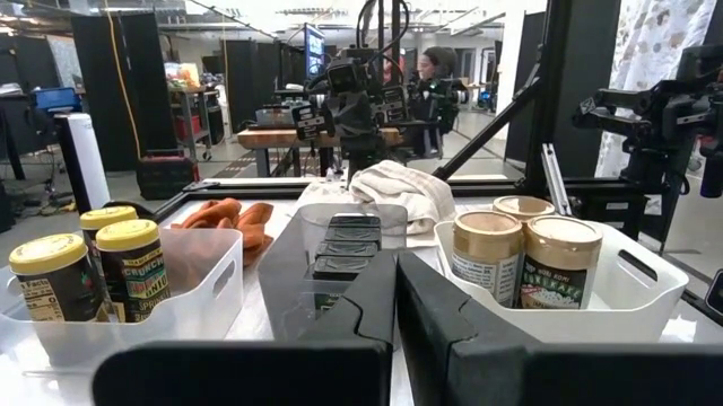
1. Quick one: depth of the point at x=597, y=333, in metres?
I'd estimate 0.305 metres.
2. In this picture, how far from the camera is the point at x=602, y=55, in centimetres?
I'd say 259.1 centimetres.
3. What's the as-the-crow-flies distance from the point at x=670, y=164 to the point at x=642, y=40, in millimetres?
They're about 2068 millimetres apart.
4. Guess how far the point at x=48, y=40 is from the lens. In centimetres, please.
413.5 centimetres.
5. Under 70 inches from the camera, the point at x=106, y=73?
No.
